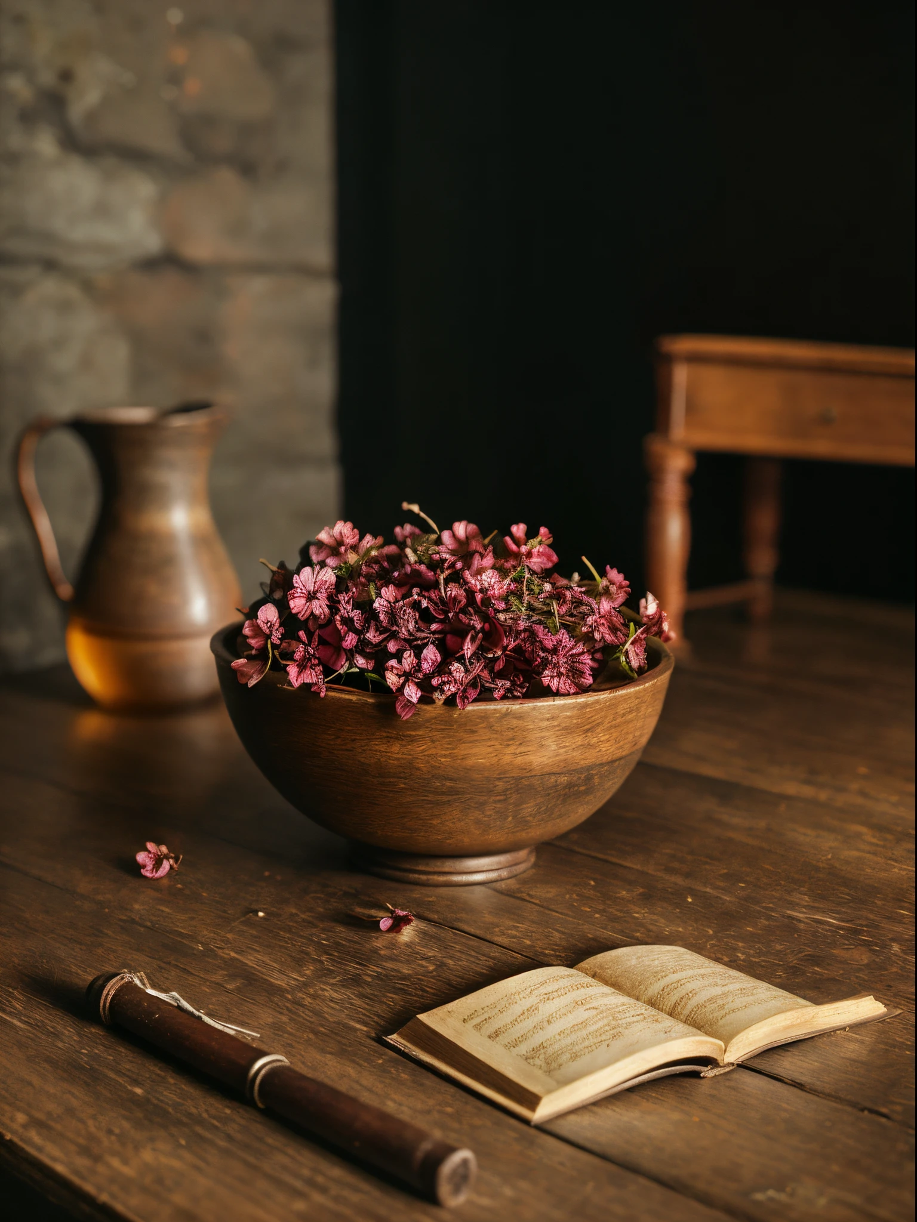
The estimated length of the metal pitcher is 8.4 inches.
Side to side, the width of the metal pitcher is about 5.0 inches.
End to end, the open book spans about 8.8 inches.
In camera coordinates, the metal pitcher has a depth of 53.7 inches.
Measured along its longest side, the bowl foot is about 3.7 inches.
